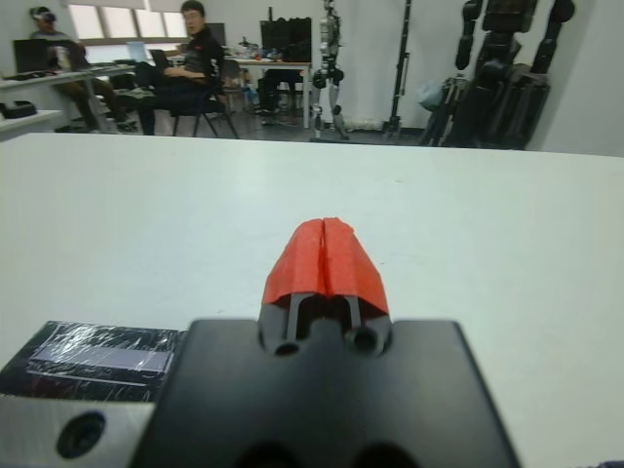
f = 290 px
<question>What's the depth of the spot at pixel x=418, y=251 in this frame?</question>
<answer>Around 29.5 cm.</answer>
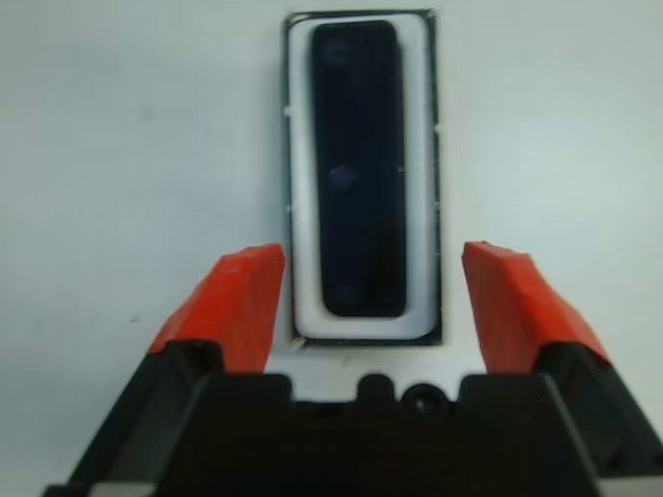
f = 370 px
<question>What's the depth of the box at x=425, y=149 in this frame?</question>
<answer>Around 11.6 cm.</answer>
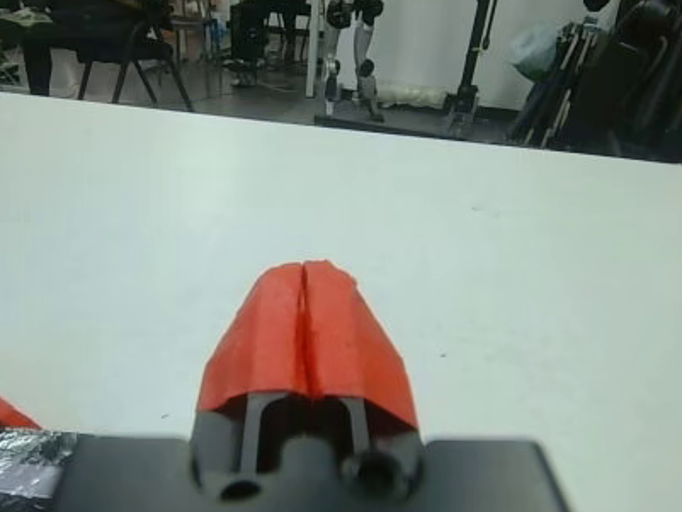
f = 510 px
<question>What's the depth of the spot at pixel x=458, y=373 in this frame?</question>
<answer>Around 25.4 cm.</answer>
